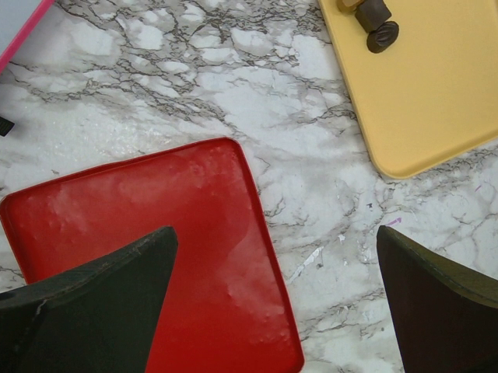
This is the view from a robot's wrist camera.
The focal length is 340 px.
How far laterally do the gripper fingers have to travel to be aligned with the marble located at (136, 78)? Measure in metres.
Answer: 0.127 m to the left
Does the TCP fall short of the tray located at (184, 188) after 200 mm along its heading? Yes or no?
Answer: no
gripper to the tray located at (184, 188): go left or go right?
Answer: left
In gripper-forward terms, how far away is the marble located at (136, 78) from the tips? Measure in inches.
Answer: 7.2 in
